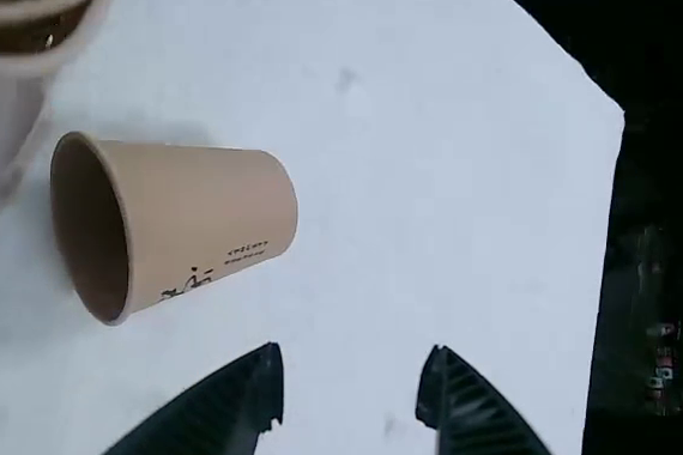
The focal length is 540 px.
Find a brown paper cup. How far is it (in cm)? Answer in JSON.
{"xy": [157, 220], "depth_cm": 18.7}
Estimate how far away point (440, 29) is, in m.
0.385
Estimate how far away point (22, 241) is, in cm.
23.0
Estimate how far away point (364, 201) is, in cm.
33.6
